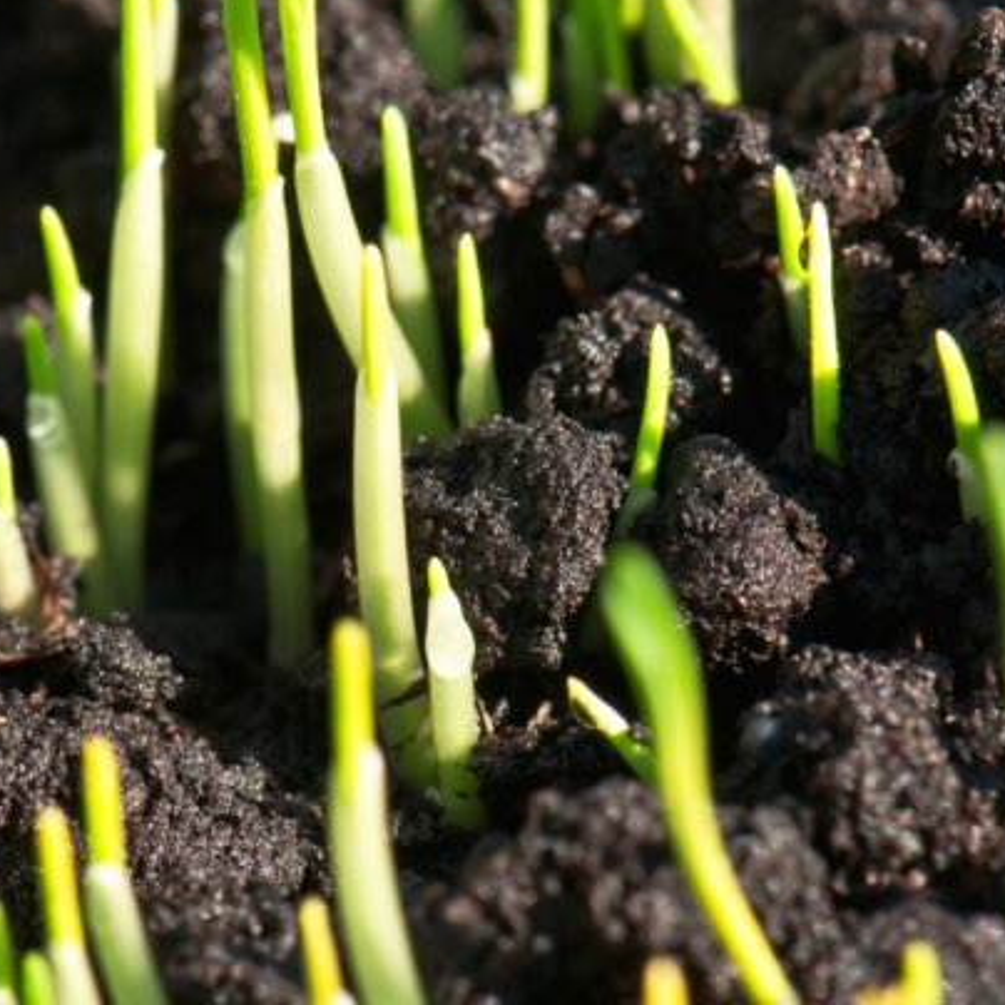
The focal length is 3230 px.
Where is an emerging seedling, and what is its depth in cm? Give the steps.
Pixel: (386, 536)
Endpoints: (366, 252), (411, 779)
Span in the image = √((411 - 366)² + (779 - 252)²) = 529 px
True span ≈ 3.6 cm
Depth = focal length · true span / span in the image = 3230 · 3.6 / 529 = 22.0 cm
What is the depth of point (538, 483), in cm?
22.8
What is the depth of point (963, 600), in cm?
22.3
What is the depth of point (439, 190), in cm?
25.8
